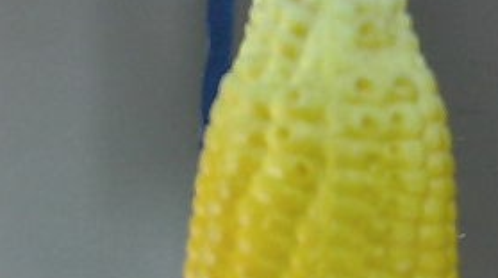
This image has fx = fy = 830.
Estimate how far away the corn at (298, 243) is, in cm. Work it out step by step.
Real size ≈ 4.1 cm
Edge pixels: (189, 238), (455, 252)
Size in the image = sqrt((455 - 189)^2 + (252 - 238)^2) = 266 px
Depth = focal length * real size / size in the image = 830 * 4.1 / 266 = 12.8 cm
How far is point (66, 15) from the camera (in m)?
0.320
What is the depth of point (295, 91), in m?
0.119
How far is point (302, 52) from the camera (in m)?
0.120
